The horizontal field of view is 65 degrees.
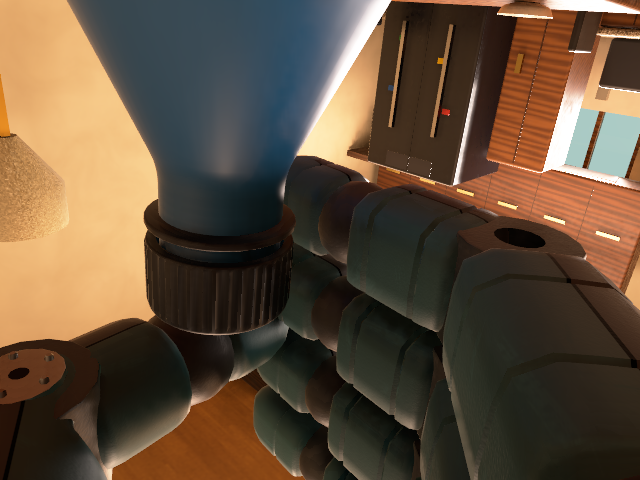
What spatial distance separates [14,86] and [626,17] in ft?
12.994

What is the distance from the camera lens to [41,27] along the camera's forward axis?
2886mm

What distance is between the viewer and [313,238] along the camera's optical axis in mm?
133

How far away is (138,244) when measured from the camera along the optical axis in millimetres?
3835

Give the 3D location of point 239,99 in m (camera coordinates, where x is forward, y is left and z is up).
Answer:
(0.078, 0.013, 0.022)

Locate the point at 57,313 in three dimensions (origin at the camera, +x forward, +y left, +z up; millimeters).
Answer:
(3542, 1863, -522)

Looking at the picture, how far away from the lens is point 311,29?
0.239ft

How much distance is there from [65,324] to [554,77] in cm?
388.8

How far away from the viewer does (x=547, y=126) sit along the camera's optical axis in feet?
11.743

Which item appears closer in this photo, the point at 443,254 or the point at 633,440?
the point at 633,440

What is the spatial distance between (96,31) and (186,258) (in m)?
0.043

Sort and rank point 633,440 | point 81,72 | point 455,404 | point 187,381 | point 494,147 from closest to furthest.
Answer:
point 633,440 → point 455,404 → point 187,381 → point 81,72 → point 494,147

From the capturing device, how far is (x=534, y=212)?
176.50 inches

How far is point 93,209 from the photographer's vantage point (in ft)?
11.415

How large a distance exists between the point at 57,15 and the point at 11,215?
1422 mm

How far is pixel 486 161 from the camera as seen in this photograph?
4186 mm

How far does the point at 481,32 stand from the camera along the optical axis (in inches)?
135.40

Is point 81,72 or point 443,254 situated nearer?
point 443,254

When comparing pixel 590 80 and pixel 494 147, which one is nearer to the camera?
pixel 494 147

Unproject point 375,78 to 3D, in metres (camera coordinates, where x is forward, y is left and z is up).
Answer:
(5.246, -0.583, 1.697)

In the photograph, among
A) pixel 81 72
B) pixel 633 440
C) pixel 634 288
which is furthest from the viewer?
pixel 634 288

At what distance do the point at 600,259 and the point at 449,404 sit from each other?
4718 millimetres

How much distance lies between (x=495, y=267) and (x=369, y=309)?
0.153 feet
